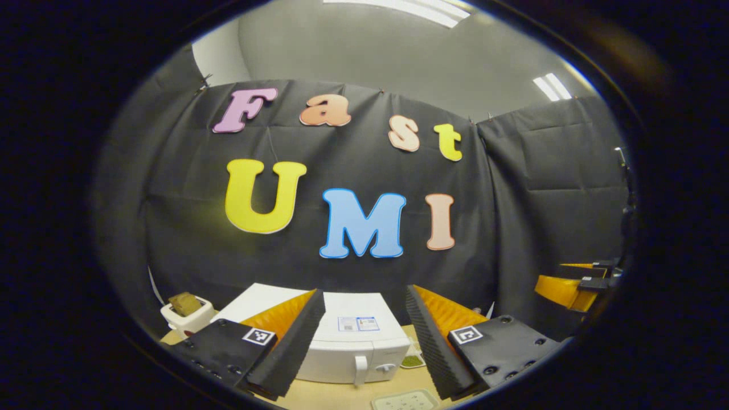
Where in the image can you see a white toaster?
[185, 316]

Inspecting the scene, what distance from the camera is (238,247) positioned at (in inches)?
23.06

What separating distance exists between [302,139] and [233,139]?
344mm

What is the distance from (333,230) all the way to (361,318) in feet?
1.411

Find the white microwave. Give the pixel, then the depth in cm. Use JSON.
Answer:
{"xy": [353, 341], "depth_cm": 27.8}

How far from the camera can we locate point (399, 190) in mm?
843

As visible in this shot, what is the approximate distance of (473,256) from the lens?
85.3 cm

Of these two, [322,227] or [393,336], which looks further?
[322,227]

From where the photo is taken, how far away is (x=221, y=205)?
57.8 cm

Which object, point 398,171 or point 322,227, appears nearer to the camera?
point 322,227

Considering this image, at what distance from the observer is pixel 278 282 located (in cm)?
62.3

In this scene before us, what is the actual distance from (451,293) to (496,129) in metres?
1.229

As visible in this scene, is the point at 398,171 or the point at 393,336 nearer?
the point at 393,336

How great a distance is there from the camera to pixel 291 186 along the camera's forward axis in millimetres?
701

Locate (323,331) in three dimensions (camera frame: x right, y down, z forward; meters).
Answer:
(-0.091, 0.304, 0.305)

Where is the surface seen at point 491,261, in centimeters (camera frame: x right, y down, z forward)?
(72.3, 33.9, 82.4)

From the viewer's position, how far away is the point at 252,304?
1.163 feet

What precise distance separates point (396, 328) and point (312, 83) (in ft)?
4.221

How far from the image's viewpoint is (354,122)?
2.705ft
